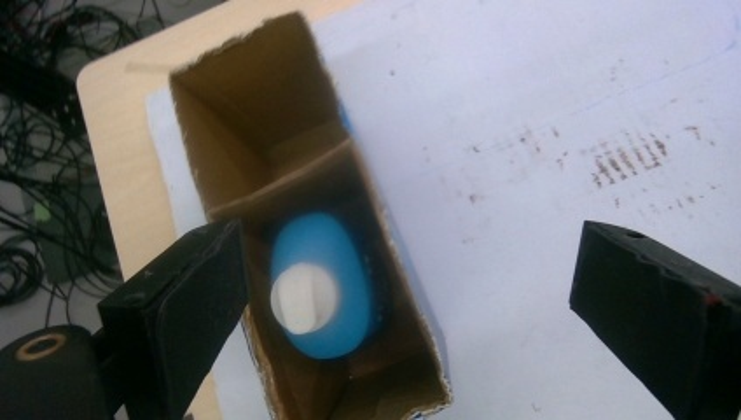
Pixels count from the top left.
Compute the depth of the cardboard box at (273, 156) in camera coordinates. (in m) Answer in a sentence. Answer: Measured from the camera, the cardboard box at (273, 156) is 0.396 m away.
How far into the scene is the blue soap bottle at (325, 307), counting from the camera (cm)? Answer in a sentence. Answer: The camera sees the blue soap bottle at (325, 307) at a depth of 17.7 cm.
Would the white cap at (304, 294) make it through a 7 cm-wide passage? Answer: yep
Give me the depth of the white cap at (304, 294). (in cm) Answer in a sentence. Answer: The white cap at (304, 294) has a depth from the camera of 17.3 cm.
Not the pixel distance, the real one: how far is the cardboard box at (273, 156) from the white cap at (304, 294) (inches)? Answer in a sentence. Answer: Measured point to point, the cardboard box at (273, 156) and the white cap at (304, 294) are 10.0 in apart.
